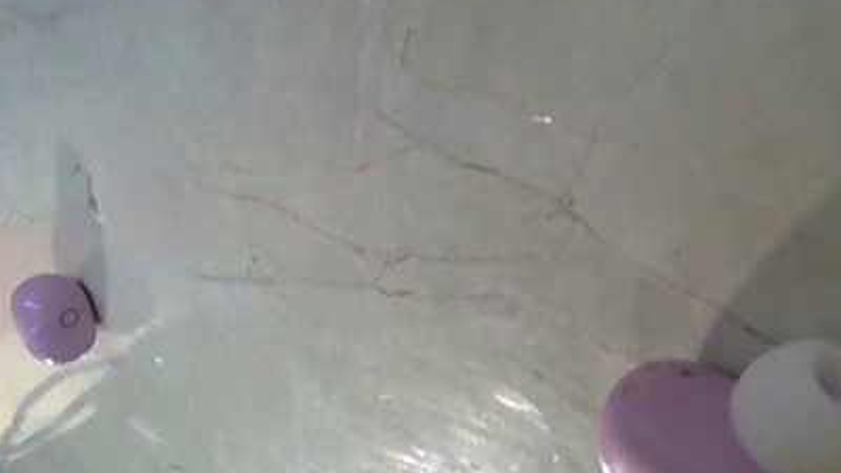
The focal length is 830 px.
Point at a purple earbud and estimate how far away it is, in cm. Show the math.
Pixel: (53, 310)
Edges: (53, 274), (53, 362)
Span in the image = 362 - 274 = 88 px
Real span: about 2.0 cm
Distance from the camera = focal length * real span / span in the image = 830 * 2.0 / 88 = 18.9 cm
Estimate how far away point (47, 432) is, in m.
0.267
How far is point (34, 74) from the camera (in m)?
0.154
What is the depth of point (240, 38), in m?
0.109
